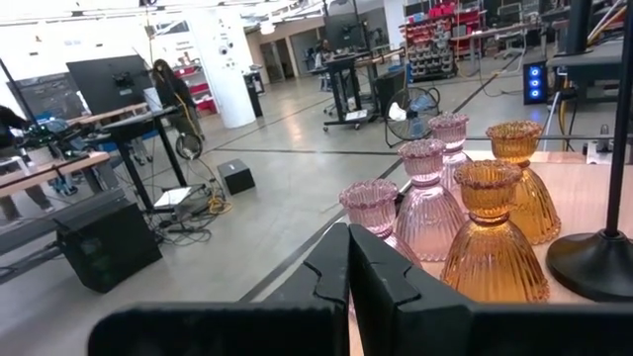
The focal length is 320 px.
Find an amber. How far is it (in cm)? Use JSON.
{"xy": [515, 134], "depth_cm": 25.3}
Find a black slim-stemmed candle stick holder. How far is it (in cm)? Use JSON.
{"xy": [589, 257], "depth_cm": 24.2}
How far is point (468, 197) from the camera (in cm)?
20.2
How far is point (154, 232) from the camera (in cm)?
264.2
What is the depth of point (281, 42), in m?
6.02
